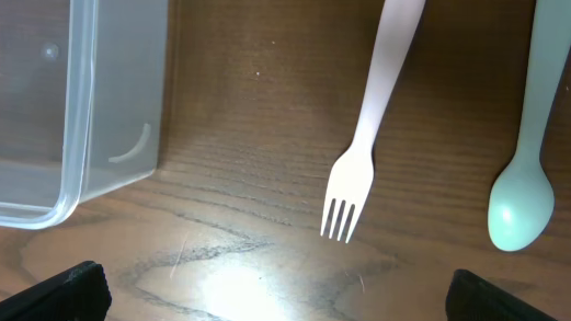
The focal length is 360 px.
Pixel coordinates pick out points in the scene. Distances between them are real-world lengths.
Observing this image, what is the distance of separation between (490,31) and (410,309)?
6.85 inches

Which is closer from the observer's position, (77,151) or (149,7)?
(77,151)

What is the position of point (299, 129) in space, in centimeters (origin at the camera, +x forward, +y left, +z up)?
(22.5, -0.9, 1.9)

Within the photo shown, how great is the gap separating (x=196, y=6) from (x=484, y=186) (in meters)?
0.211

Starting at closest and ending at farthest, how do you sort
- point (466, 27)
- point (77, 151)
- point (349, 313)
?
point (77, 151) < point (466, 27) < point (349, 313)

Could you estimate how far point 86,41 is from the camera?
0.437 feet

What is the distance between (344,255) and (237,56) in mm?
145

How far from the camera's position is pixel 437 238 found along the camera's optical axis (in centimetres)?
22.1

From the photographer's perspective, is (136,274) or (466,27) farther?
(136,274)

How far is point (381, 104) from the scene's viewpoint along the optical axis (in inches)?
8.54

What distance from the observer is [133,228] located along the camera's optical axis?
243mm

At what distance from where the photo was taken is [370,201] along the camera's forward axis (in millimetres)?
224

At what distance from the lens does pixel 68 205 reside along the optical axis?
0.136m

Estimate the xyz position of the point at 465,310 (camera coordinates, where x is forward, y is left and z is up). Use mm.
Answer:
(86, -43, -36)

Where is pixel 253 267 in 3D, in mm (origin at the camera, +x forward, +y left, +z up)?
(235, 21, -72)

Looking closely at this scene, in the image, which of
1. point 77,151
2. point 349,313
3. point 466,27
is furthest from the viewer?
point 349,313

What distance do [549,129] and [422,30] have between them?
93mm

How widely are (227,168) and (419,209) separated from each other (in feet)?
0.404

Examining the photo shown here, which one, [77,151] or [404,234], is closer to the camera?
[77,151]

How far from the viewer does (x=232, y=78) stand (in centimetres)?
22.8

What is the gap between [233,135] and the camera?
9.07 inches

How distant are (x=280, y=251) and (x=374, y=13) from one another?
15.9 centimetres

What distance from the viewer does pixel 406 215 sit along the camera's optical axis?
222 millimetres
